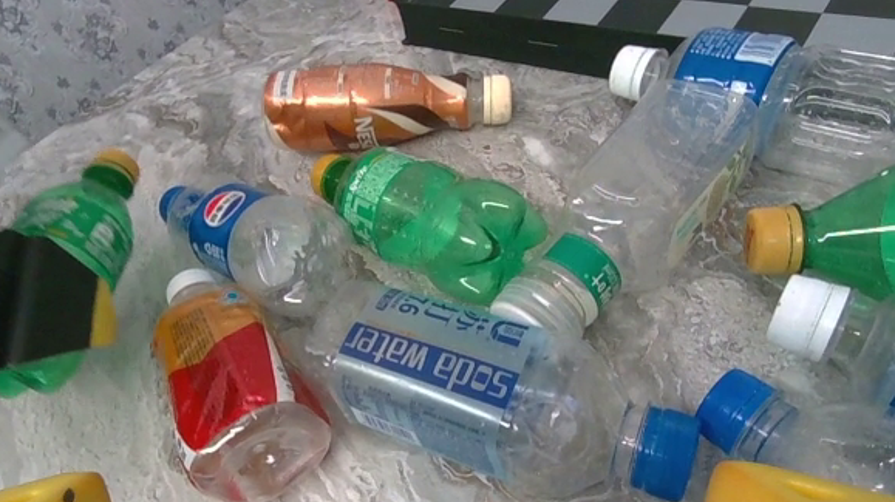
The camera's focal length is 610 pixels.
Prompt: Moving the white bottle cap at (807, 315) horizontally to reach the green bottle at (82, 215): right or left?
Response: left

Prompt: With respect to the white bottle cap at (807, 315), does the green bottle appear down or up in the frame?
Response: up

